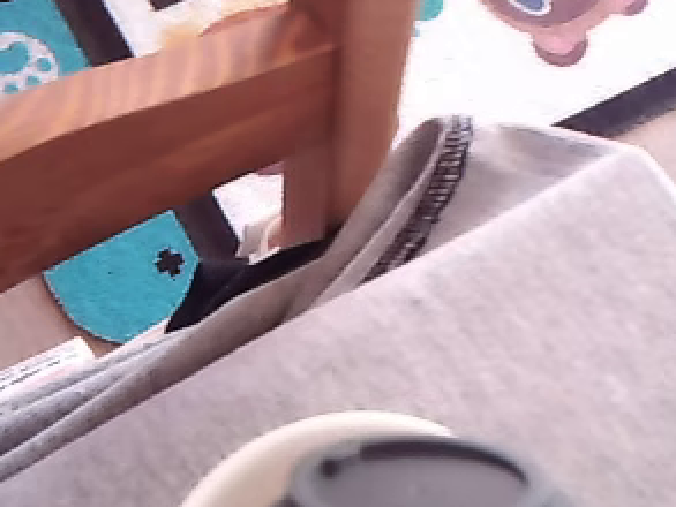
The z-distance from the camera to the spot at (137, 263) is 865 mm.
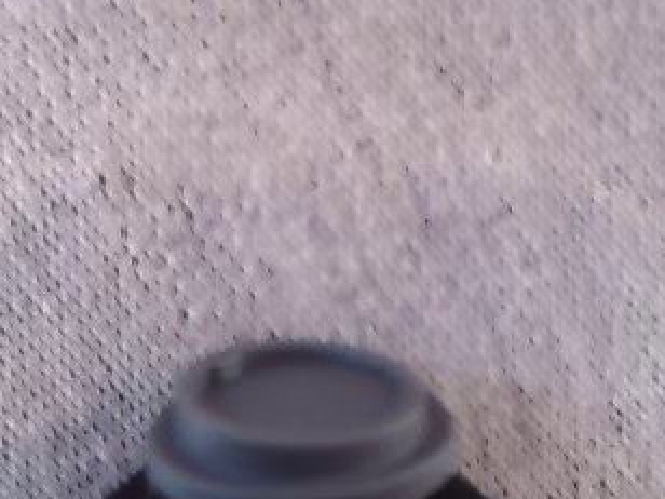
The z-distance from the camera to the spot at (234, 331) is 143 mm.
